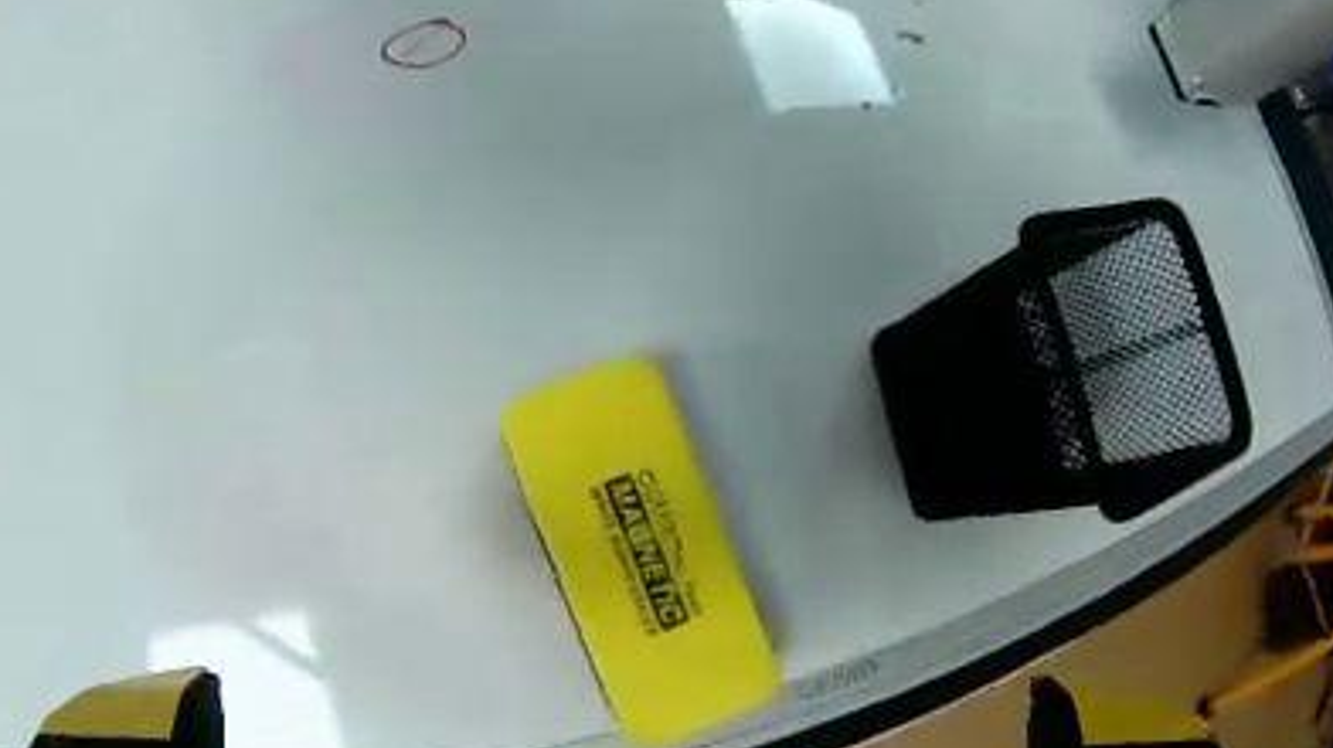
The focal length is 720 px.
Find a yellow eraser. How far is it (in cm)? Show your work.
Location: (596, 443)
Edge pixels: (559, 584), (720, 519)
Span in the image = √((720 − 559)² + (584 − 519)²) = 174 px
Actual span ≈ 4.9 cm
Distance = focal length × actual span ÷ span in the image = 720 × 4.9 ÷ 174 = 20.3 cm
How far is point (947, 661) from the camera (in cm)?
22.7
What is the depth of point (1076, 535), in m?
0.245
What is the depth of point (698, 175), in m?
0.254
